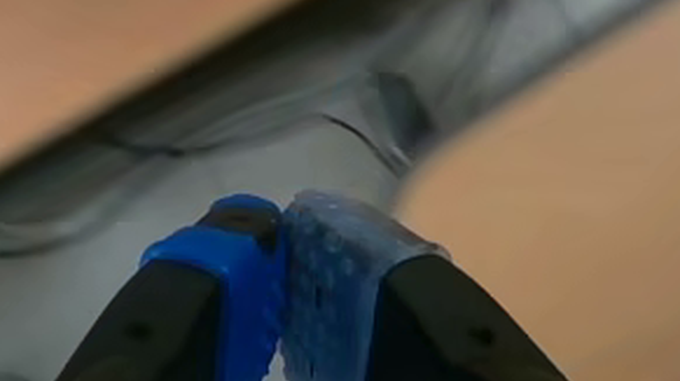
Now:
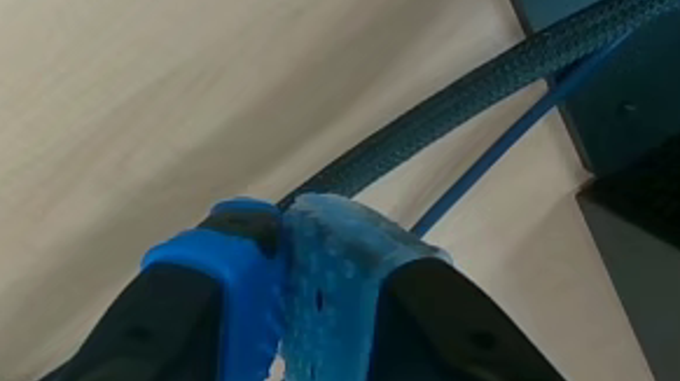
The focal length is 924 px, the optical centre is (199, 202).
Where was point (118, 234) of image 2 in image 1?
out of view
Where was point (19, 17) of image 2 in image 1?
[616, 236]
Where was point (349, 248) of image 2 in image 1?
on the gripper
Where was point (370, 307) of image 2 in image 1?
on the gripper
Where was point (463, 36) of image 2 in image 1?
out of view
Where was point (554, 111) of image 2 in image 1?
out of view
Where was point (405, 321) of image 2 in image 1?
on the gripper
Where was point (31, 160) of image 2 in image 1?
[607, 347]
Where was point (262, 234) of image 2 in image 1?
on the gripper
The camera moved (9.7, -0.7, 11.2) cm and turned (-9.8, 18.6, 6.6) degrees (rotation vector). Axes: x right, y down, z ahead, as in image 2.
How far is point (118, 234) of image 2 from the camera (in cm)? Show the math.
Same point in image 1: out of view, so can't triangulate
Depth by eye ≈ 32.3 cm
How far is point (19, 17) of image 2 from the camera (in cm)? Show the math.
Same point in image 1: (616, 236)
Lens distortion: small
With the camera's turn undone = (616, 236) rotated by (9.8, -18.6, -6.6) degrees = (286, 52)
Parallax in x = 286 − 19 = 267 px
Pixels from centre = 286 − 199 = 87 px
Depth = (focal length × move right − pixels from centre × move ahead) ÷ parallax = (924 × 9.7 − 87 × 11.2) ÷ 267 = (8962.8 − 974.4) ÷ 267 = 7988.4 ÷ 267 = 29.9 cm
